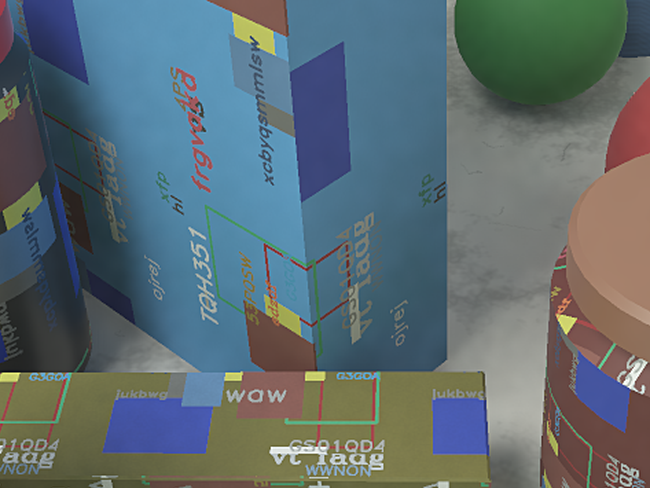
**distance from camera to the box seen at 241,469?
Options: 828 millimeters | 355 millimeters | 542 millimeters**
355 millimeters

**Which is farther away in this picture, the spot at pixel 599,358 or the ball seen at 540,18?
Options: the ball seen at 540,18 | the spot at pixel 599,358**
the ball seen at 540,18

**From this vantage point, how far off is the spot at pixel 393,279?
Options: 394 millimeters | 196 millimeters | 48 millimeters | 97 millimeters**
394 millimeters

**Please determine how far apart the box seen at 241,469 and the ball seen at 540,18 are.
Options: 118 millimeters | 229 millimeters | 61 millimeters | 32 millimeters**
229 millimeters

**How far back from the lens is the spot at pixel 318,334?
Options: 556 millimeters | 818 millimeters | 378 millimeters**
378 millimeters

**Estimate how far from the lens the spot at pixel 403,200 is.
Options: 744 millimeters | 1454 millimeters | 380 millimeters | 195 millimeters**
380 millimeters

